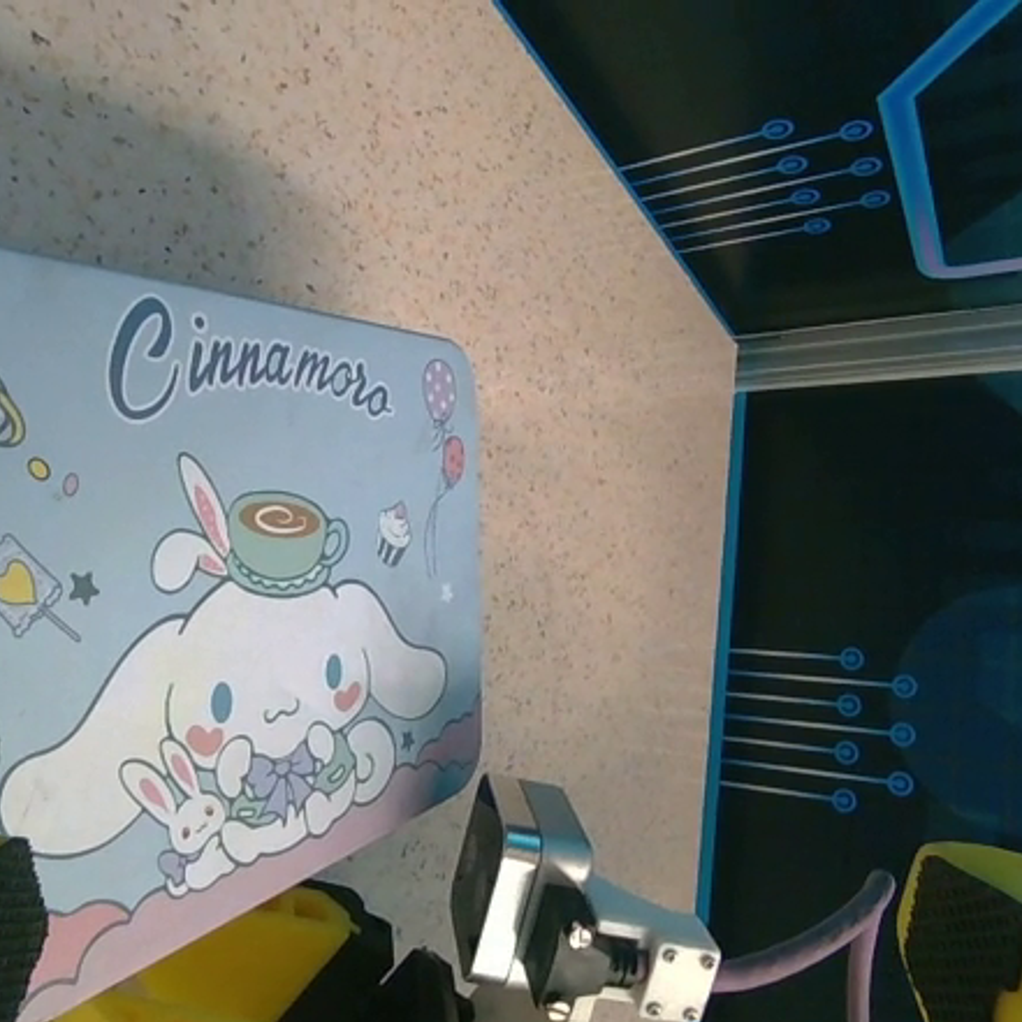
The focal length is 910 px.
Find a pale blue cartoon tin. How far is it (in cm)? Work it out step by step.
Location: (93, 557)
Endpoints: (96, 269), (96, 990)
Span in the image = 990 − 269 = 721 px
True span ≈ 12.7 cm
Distance from the camera = focal length × true span / span in the image = 910 × 12.7 / 721 = 16.0 cm
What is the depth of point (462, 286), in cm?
39.5
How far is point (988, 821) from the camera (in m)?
0.648
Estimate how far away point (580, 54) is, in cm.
47.9
